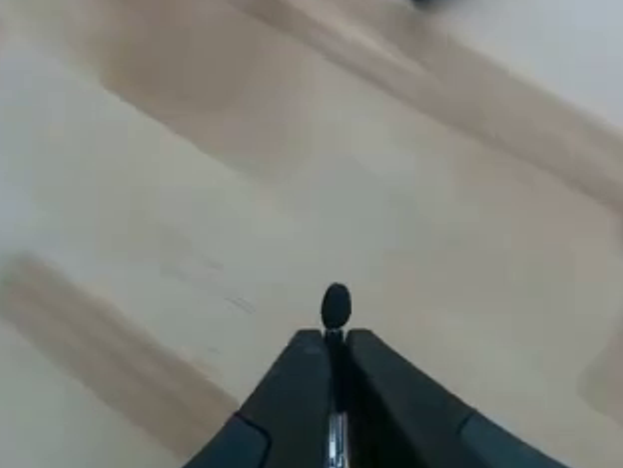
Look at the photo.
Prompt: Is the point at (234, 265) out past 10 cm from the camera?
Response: yes

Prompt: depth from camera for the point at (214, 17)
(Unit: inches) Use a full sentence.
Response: The depth of the point at (214, 17) is 6.7 in.

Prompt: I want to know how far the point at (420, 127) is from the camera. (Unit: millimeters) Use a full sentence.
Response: In camera coordinates, the point at (420, 127) has a depth of 162 mm.

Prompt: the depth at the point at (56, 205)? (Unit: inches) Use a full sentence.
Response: Seen from the camera, the point at (56, 205) lies at a depth of 6.6 in.

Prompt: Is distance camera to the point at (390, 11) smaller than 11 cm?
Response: no

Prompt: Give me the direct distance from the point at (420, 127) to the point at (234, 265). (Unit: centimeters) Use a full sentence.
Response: In the real scene, the point at (420, 127) and the point at (234, 265) are separated by 5.7 cm, point to point.

